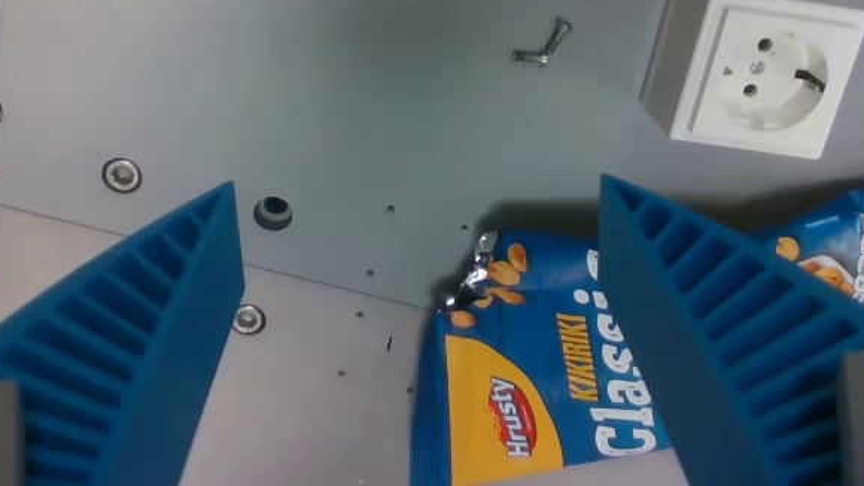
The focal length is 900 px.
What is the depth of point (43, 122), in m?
0.405
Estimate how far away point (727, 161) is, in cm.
41.4
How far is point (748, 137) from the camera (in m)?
0.354
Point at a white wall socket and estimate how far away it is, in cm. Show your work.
Position in the image: (756, 49)
Opposite edges: (657, 38), (844, 85)
Size in the image = √((844 − 657)² + (85 − 38)²) = 193 px
Actual size ≈ 7.4 cm
Depth = focal length × actual size / size in the image = 900 × 7.4 / 193 = 34.5 cm
